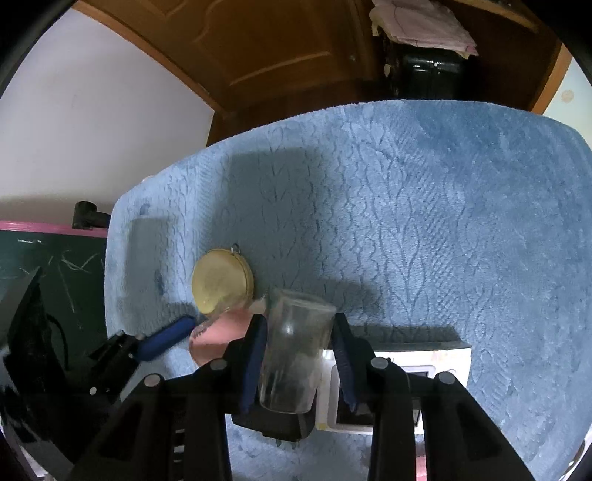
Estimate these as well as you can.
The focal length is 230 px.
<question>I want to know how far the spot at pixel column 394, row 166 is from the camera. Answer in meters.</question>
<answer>That's 0.132 meters.</answer>
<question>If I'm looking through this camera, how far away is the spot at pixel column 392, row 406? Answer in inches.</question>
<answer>2.2 inches from the camera.</answer>
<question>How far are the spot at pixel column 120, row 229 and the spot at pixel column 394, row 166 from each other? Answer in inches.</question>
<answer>I'd say 12.9 inches.</answer>
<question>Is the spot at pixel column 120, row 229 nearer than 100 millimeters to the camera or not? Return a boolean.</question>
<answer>False</answer>
